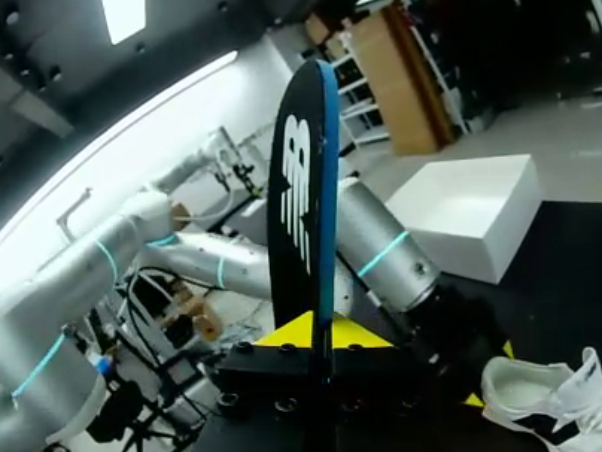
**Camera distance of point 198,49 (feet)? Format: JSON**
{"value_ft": 13.5}

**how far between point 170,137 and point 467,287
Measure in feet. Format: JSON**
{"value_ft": 14.5}

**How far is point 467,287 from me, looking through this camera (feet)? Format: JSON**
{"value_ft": 2.1}

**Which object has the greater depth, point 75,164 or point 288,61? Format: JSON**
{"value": "point 288,61"}

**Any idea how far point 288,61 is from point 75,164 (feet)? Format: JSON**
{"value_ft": 12.1}

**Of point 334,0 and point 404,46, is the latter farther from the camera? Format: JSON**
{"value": false}

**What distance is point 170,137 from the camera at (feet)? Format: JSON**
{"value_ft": 13.6}

